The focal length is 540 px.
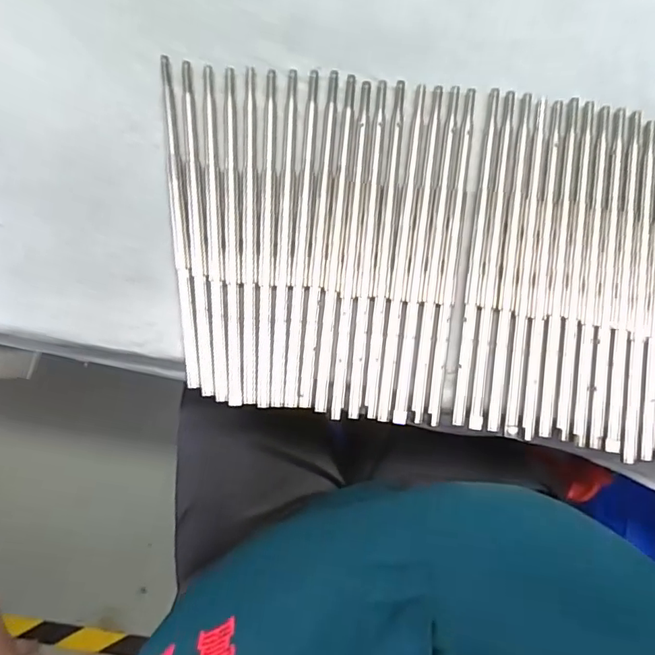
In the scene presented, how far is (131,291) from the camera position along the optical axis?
1.092 ft

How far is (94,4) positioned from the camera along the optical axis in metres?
0.35

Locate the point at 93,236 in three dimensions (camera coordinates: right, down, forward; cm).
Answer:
(-14.8, -5.8, 33.9)

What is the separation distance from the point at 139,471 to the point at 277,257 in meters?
0.28

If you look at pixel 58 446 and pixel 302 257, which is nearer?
pixel 302 257

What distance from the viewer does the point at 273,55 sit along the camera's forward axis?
1.137ft

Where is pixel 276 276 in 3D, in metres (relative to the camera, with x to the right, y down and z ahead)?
(-0.031, -0.031, 0.327)

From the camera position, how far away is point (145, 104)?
34.4cm

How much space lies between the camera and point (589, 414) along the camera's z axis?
318 millimetres

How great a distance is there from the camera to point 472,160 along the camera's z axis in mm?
338

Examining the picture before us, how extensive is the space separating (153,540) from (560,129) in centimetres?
46.7

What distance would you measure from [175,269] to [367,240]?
120 mm

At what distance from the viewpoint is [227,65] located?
1.135 feet

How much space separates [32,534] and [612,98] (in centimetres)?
51.9

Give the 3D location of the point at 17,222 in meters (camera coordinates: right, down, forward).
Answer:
(-0.197, -0.067, 0.340)

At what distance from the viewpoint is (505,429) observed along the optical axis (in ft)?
1.03

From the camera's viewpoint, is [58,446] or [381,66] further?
[58,446]

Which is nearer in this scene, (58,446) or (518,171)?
(518,171)

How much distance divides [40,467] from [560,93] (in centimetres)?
46.6

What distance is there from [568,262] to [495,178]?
69 mm

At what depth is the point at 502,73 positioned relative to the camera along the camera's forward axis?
0.35 meters
